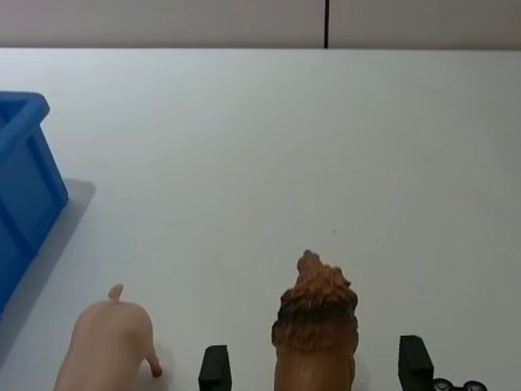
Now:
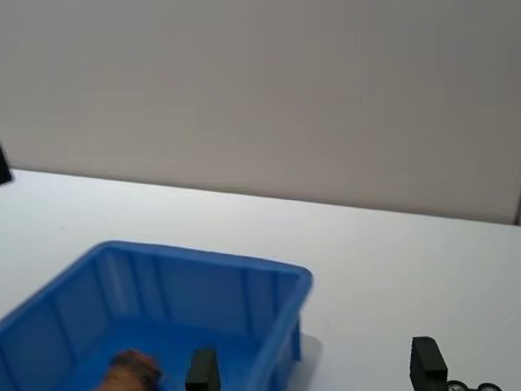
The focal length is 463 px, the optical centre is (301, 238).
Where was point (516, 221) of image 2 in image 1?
[325, 44]
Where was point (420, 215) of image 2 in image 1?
[225, 50]
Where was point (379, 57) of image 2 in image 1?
out of view
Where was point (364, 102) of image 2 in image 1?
out of view
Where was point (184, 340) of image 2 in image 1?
out of view
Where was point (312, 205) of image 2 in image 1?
[103, 51]
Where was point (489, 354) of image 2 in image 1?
[275, 170]
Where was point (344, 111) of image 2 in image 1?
out of view
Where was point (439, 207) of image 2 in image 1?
[244, 39]
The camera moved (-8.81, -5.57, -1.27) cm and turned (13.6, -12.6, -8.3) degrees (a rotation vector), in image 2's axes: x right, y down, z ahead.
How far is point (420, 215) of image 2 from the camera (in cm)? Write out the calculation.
In image 1: (225, 50)
Lens distortion: small
Corrected for the turn = (225, 50) rotated by (-13.6, 12.6, 8.3) degrees = (347, 168)
Shift in x = 347 − 420 = -73 px
Pixels from centre = 347 − 301 = 46 px
Depth = (focal length × move right − pixels from centre × move ahead) / shift = (463 × (-8.81) − 46 × (-1.27)) / (-73) = (-4079.03 − (-58.42)) / (-73) = -4020.61 / (-73) = 55.1 cm
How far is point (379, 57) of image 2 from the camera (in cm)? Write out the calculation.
In image 1: out of view, so can't triangulate
Depth by eye ≈ 48.4 cm
